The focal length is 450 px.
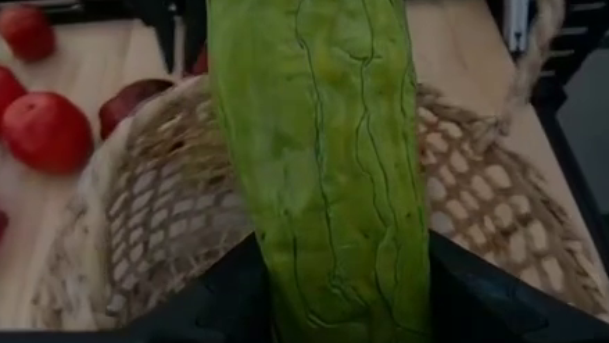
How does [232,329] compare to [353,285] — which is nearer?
[232,329]

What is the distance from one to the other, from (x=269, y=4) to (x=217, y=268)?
50 millimetres

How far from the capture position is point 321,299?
0.09 meters

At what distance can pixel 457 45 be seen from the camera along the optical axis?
0.58 m

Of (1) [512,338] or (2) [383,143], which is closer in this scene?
(1) [512,338]

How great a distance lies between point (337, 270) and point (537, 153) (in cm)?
47.5

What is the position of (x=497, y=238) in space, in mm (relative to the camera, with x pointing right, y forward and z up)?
(133, 307, -46)

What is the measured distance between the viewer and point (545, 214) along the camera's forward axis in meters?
0.26

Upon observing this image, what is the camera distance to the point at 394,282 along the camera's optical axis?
0.09 metres

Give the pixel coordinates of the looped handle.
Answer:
(548, 3)

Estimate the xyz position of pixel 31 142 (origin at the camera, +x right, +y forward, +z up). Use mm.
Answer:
(-264, 433, 28)

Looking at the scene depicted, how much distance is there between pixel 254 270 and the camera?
8.0cm

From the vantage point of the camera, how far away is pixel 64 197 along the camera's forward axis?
46.3 cm

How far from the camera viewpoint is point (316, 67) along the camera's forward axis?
0.274ft

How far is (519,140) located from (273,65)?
480 mm

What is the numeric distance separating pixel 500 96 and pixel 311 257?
20.19 inches

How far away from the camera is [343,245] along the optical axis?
0.275 feet

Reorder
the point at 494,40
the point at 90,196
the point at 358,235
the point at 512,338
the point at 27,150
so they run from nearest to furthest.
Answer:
the point at 512,338
the point at 358,235
the point at 90,196
the point at 27,150
the point at 494,40
